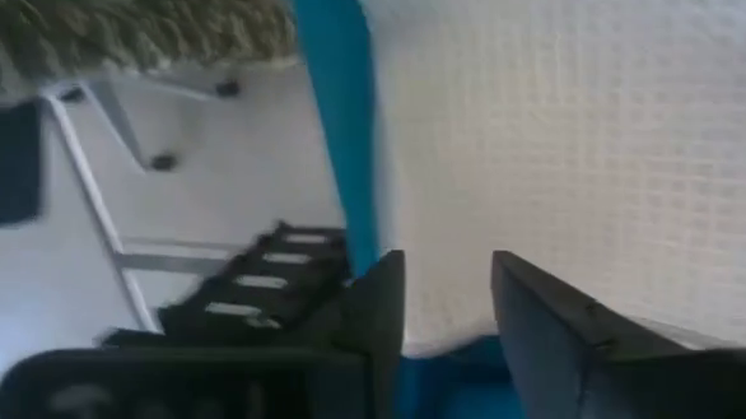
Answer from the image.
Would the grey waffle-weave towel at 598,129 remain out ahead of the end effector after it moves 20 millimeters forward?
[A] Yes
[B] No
[A]
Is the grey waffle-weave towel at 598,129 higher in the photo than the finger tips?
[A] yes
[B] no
[A]
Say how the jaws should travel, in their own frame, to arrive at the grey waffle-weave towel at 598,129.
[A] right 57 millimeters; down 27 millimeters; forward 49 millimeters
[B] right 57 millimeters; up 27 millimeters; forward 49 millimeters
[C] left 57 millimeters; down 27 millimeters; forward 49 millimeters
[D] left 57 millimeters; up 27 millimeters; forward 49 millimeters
[B]
